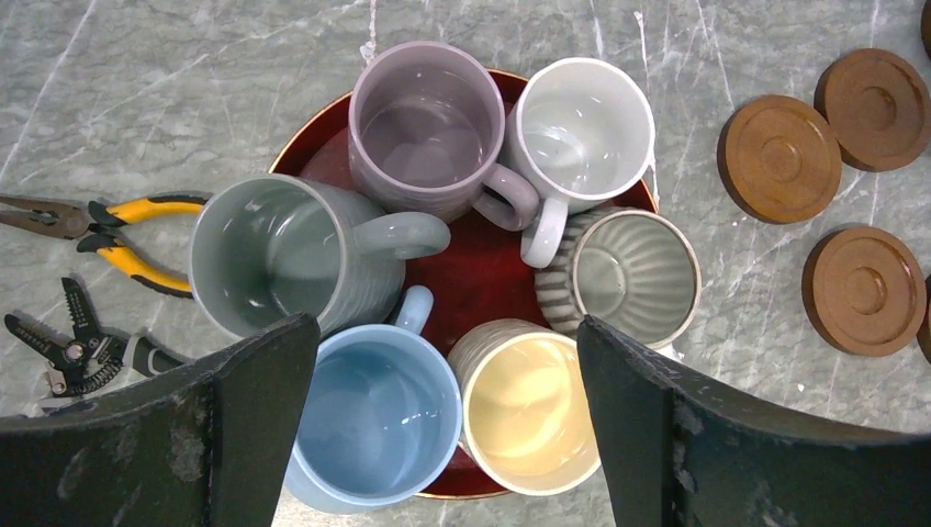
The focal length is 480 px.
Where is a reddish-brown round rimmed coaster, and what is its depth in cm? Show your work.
Position in the image: (871, 92)
Endpoints: (848, 54), (906, 163)
Size in pixels = √((906 - 848)² + (163 - 54)²) = 123 px
Real size ≈ 10.9 cm
Depth = focal length · real size / size in pixels = 480 · 10.9 / 123 = 42.5 cm
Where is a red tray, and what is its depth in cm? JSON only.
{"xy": [477, 277], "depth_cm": 35.5}
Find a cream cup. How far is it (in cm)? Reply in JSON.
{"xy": [528, 433], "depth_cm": 30.5}
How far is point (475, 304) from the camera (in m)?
0.352
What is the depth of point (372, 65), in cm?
27.0
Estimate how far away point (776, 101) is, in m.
0.397
